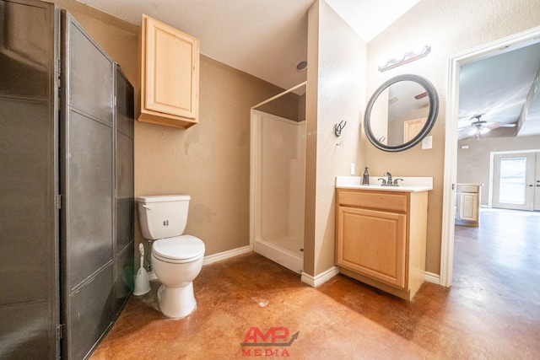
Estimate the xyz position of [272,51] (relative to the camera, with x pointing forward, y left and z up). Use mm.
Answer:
(2035, -31, 1351)

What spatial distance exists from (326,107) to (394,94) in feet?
2.72

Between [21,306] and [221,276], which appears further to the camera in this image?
[221,276]

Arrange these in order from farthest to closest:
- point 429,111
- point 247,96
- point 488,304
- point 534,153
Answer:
point 534,153 → point 247,96 → point 429,111 → point 488,304

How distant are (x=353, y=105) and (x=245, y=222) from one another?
1.78 meters

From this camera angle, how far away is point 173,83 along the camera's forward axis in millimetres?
1531

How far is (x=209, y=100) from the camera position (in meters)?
2.06

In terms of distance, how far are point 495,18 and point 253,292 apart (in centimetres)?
279

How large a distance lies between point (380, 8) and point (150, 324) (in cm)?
307

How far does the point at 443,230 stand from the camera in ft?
5.44

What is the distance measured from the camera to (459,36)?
161 cm

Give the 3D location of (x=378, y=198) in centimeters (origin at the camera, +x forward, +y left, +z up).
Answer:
(153, -85, -15)

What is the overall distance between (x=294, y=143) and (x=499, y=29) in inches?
80.4

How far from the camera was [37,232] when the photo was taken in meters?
0.82

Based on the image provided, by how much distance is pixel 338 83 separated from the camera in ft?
5.93

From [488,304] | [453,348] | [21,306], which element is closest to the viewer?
[21,306]

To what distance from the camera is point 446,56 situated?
1658 millimetres

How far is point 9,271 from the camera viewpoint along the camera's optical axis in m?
0.79

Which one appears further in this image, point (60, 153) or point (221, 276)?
point (221, 276)

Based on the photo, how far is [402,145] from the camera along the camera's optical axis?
6.16 feet

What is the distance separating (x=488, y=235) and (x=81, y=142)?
497 cm

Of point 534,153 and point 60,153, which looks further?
point 534,153

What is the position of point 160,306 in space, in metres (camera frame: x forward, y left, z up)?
(1.33, 0.75, -0.87)
